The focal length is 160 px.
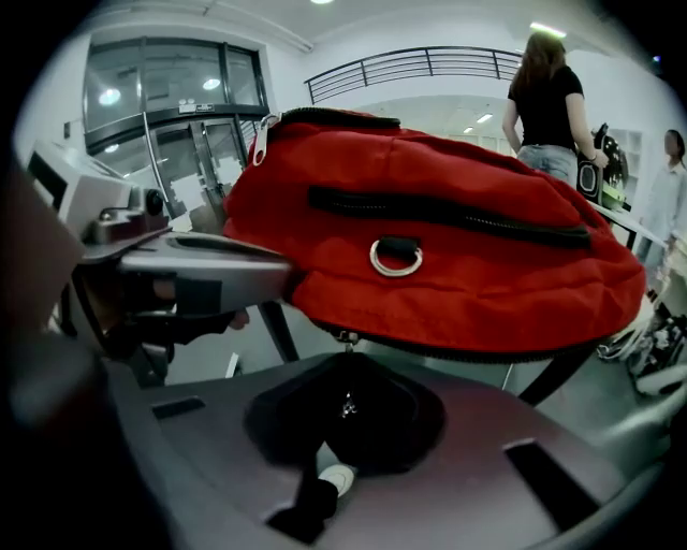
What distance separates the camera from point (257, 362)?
32.30 inches

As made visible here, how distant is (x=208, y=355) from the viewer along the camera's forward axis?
0.868 m

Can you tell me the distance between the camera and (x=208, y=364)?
802mm

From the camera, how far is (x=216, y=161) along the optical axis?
202.1cm

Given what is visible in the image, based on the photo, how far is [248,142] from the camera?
2.484 m

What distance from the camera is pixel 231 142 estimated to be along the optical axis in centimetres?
214.8

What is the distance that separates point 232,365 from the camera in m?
0.771
